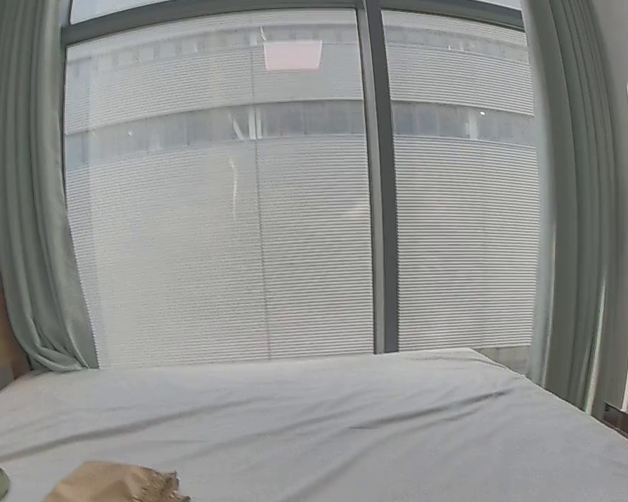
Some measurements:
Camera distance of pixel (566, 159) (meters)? 1.454 m
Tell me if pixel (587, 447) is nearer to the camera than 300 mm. no
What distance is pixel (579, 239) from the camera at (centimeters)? 144.2 cm
